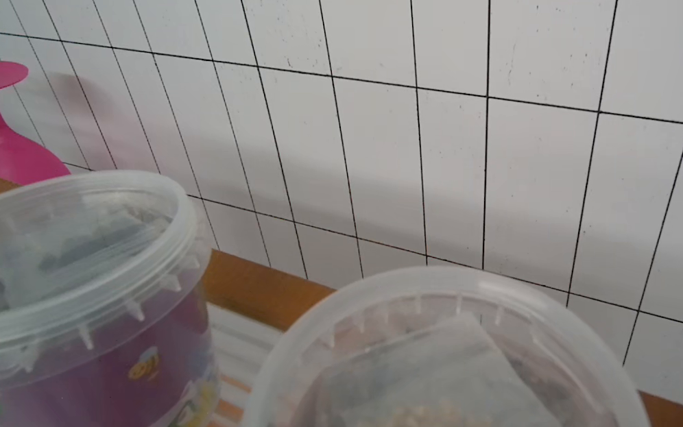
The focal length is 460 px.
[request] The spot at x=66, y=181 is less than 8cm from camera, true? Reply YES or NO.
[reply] NO
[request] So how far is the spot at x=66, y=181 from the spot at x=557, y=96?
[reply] 26.9cm
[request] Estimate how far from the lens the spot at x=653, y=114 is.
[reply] 25.8cm
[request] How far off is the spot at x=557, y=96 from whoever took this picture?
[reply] 29.0cm
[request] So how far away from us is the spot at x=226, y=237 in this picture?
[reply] 61.5cm
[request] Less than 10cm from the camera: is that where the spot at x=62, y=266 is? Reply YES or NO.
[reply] NO
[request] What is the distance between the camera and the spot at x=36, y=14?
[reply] 57.3cm
